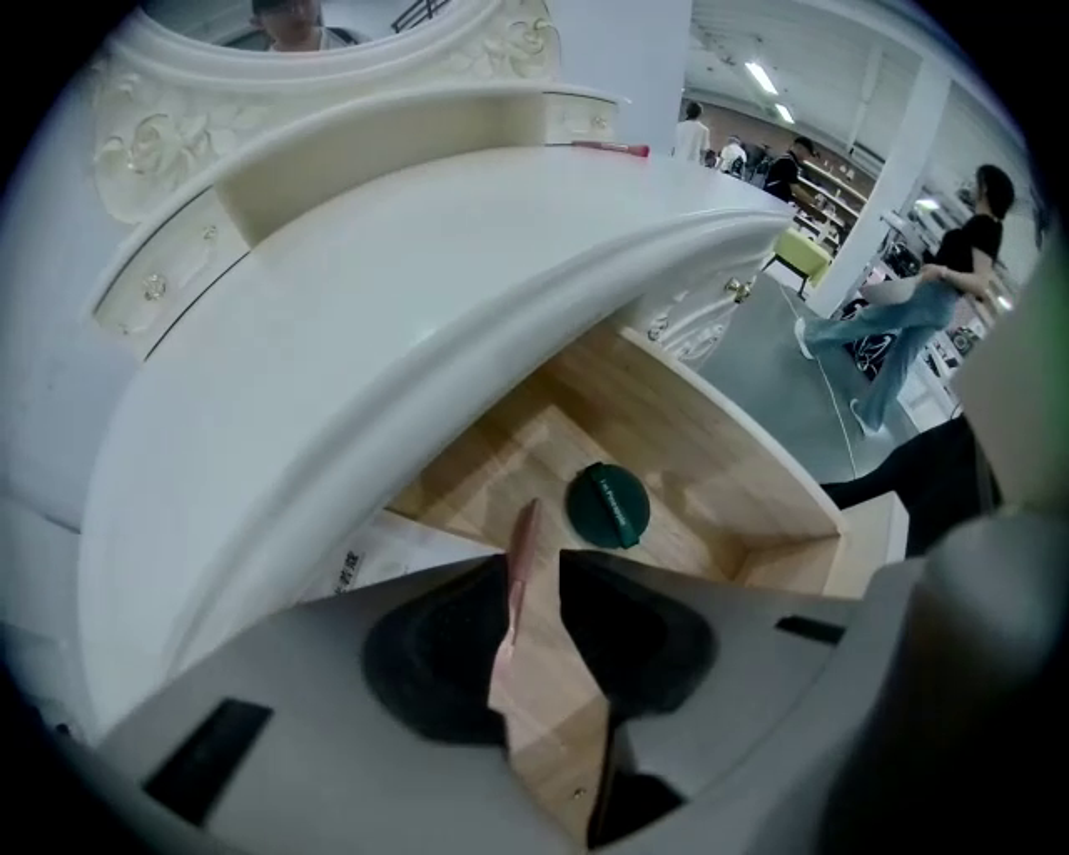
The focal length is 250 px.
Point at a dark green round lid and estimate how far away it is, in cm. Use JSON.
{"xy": [607, 503], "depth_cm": 14.9}
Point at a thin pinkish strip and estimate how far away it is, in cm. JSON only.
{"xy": [518, 575], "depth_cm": 14.2}
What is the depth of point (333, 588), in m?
0.13
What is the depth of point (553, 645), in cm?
12.4
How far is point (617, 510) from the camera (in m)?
0.15
